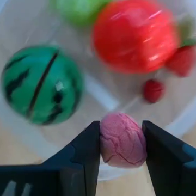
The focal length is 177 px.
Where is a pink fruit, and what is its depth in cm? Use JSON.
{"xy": [121, 140], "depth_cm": 8.9}
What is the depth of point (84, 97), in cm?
17.7
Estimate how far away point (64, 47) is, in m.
0.168
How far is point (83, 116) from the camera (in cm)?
18.1
